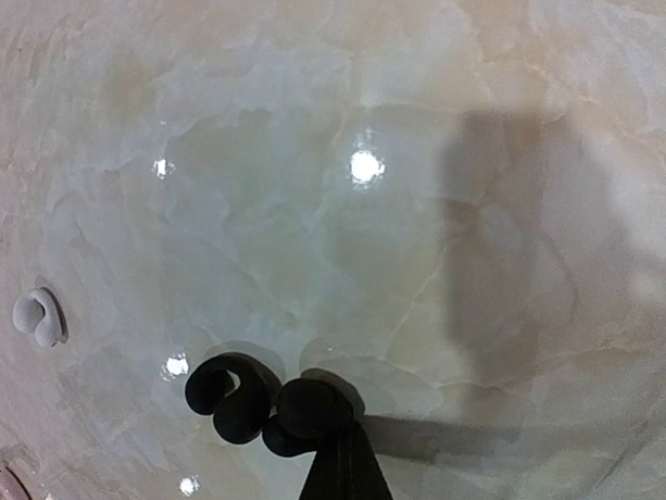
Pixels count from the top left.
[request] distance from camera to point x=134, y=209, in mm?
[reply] Roughly 105 millimetres.
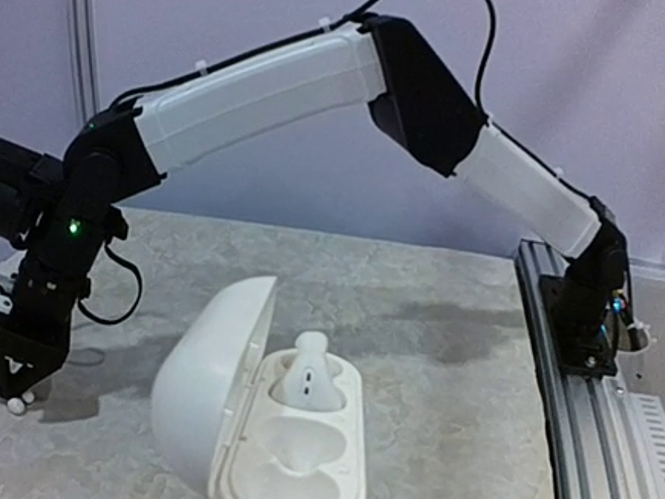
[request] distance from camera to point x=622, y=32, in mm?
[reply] Roughly 609 millimetres.
